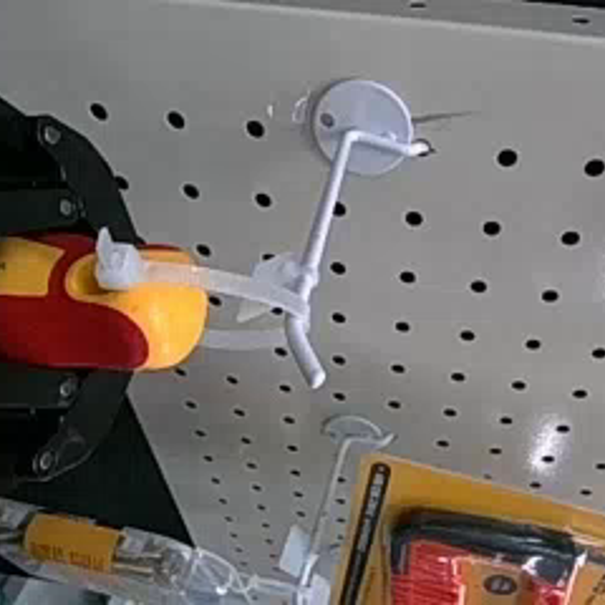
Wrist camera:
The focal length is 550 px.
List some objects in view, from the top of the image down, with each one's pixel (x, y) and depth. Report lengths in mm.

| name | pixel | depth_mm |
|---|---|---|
| white pegboard hook | [361, 127] | 180 |
| white pegboard hook | [346, 432] | 303 |

